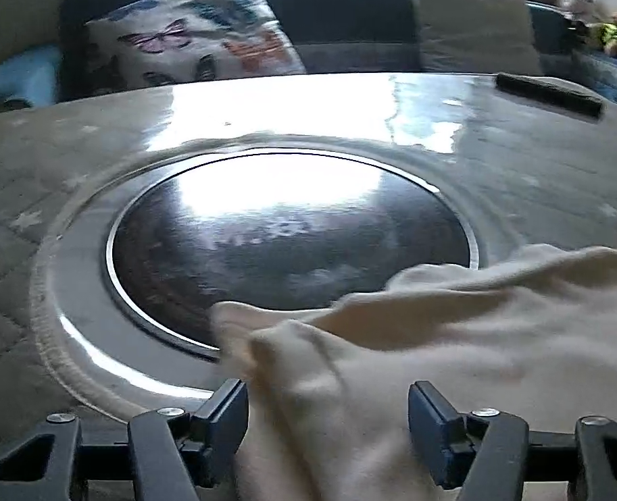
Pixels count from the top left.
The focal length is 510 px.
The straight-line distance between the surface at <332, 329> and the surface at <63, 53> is 1711 mm.
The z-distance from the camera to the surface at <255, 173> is 375 mm.
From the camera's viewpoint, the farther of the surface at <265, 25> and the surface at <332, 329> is the surface at <265, 25>.
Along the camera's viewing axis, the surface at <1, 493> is 61 mm out.
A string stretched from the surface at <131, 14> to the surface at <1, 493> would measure 1644 mm.
